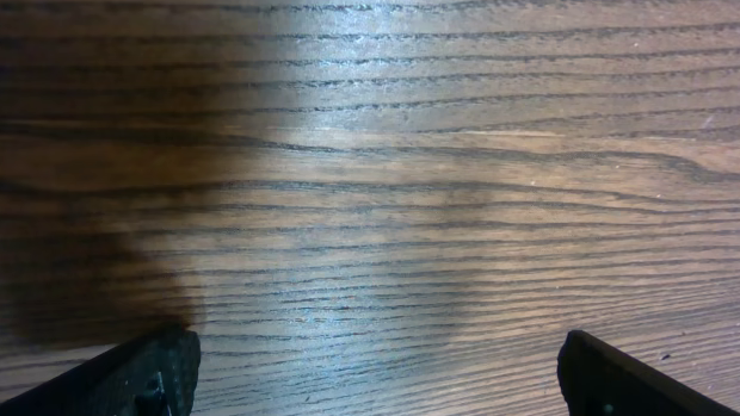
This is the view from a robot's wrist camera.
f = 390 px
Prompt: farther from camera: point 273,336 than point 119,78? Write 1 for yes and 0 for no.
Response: 1

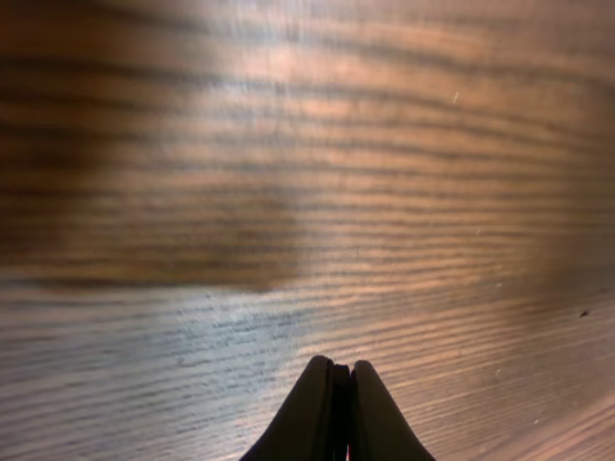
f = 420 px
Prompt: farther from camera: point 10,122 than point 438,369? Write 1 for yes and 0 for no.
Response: 0

